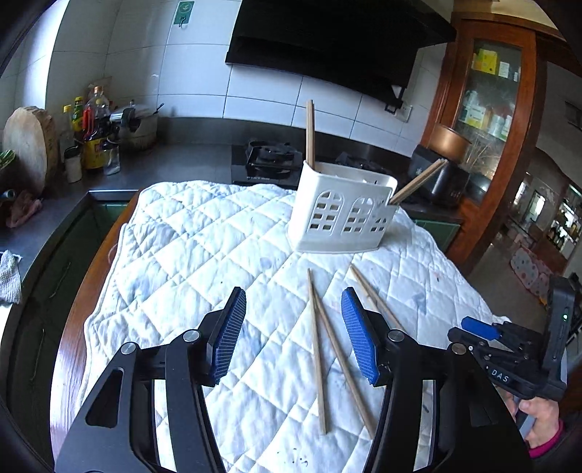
Which is more close to camera, the surface at <154, 170> or the surface at <211, 162>? surface at <154, 170>
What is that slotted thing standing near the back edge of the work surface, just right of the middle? It is a white slotted basket or holder with a couple of brown sticks poking out of it.
The pot @ <136, 123> vs the quilted white cloth @ <204, 239>, which is nearer the lens? quilted white cloth
Checking: how far is the surface at <416, 128> from my camera right now (inches)? Leave out the unit. 44.8
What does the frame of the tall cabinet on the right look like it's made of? It looks like it's made of reddish-brown wood.
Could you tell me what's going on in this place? This is a kitchen where a robot's dark gripper reaches over a surface spread with white quilted fabric. A few thin sticks lie on the fabric near a white slotted container, and a person's hand shows at the lower right by another black device. Dark counters with bottles, pots and a hob run along the tiled wall behind.
Between the gas stove @ <267, 156> and the white utensil holder @ <340, 211>, which is nearer the lens? white utensil holder
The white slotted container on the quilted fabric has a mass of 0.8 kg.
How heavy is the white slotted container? 0.8 kg
